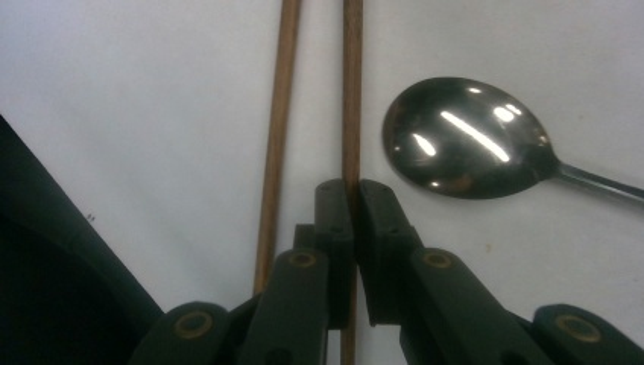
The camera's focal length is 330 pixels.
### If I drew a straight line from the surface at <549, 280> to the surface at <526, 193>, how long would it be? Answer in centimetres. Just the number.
3.1

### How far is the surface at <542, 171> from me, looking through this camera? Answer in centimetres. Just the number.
10.2

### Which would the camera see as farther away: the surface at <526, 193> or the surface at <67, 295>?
surface at <67, 295>

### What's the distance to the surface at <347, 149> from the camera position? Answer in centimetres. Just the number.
11.2

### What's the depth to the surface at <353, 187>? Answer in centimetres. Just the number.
10.8

